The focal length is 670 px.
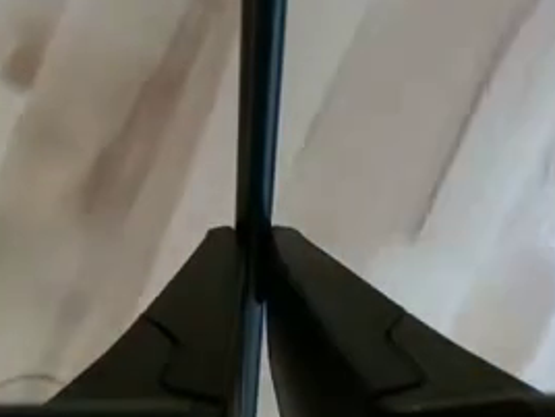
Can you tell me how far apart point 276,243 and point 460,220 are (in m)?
0.172

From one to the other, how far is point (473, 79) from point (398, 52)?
3.1 cm

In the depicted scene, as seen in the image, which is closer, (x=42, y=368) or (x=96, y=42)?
(x=96, y=42)

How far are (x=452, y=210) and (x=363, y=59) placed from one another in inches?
2.69

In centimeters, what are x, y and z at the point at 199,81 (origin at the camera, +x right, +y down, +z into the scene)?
(-2.5, -4.1, 21.3)

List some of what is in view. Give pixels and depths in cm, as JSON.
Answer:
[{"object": "thin black brush", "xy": [266, 32], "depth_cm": 9.1}]

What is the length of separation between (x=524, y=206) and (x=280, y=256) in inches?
7.63

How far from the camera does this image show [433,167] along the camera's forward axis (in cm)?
25.0

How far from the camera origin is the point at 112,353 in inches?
2.67

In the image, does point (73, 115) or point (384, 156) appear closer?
point (73, 115)

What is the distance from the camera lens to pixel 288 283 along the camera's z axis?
9.2 centimetres

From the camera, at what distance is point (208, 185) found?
0.225 meters

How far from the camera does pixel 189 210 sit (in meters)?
0.226

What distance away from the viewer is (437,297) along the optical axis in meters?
0.269

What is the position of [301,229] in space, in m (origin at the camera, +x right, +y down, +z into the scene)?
(0.008, 0.007, 0.241)

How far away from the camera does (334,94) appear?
0.229 metres

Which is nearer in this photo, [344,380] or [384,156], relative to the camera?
[344,380]

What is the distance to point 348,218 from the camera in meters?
0.246
